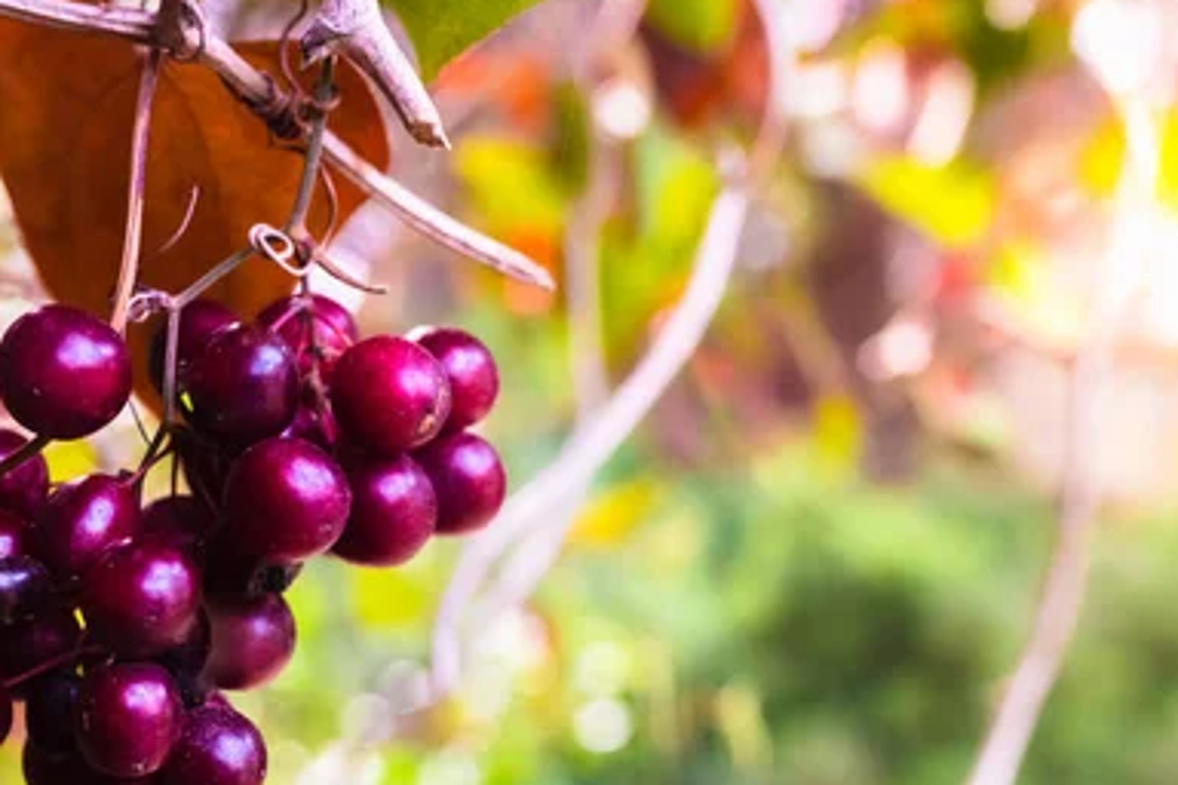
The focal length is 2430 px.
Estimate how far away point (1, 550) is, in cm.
15.6
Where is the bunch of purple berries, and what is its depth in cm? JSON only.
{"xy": [176, 559], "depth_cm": 14.9}
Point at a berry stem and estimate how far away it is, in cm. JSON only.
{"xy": [136, 191], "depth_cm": 15.1}
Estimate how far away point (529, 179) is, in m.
0.40
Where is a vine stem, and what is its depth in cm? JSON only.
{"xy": [314, 148], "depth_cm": 15.3}
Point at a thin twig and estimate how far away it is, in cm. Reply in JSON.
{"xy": [599, 424], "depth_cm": 28.1}
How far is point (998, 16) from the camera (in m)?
0.39
